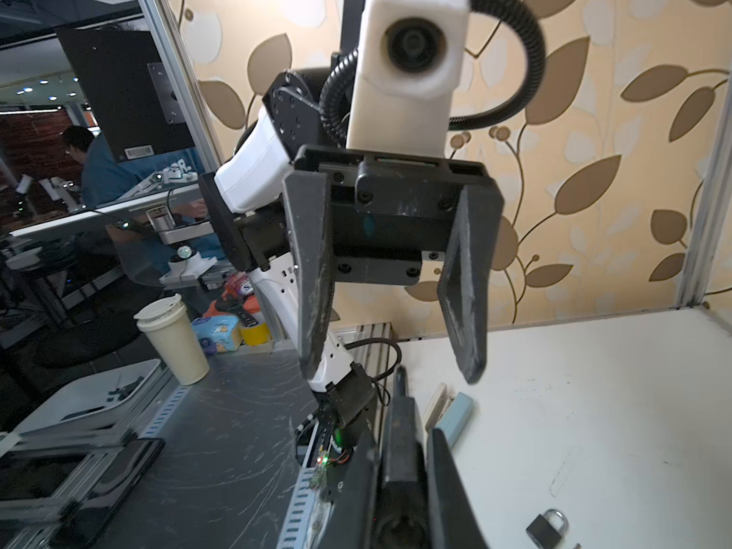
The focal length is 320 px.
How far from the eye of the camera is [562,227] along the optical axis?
2.226 feet

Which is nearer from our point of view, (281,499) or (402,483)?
(402,483)

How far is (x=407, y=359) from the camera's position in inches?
28.69

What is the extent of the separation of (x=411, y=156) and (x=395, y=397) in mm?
115

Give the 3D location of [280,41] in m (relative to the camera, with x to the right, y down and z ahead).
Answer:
(-0.154, -0.405, 0.609)

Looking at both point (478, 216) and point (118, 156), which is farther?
point (118, 156)

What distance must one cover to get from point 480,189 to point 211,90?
700 mm

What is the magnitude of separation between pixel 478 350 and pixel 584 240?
735mm

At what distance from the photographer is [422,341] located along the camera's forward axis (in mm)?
765

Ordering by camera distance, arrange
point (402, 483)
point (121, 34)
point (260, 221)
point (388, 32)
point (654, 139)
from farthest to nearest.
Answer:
point (121, 34)
point (654, 139)
point (260, 221)
point (388, 32)
point (402, 483)

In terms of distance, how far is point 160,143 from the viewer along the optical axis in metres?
0.792

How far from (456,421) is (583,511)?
19.5cm

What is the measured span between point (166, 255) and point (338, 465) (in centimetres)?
137.3

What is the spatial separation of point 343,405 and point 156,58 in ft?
2.563

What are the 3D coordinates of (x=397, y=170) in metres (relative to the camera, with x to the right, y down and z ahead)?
(0.016, -0.048, 0.155)

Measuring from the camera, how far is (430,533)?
61 mm

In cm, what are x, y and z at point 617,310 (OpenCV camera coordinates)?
(63.8, 8.6, 74.8)

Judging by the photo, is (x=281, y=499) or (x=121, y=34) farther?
(x=121, y=34)

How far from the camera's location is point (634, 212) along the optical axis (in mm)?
641

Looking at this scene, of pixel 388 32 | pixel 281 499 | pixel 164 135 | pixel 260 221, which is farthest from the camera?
pixel 164 135

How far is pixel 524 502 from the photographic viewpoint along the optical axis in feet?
1.428

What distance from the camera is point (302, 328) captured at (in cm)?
12.2

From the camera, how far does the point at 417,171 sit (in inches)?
6.09
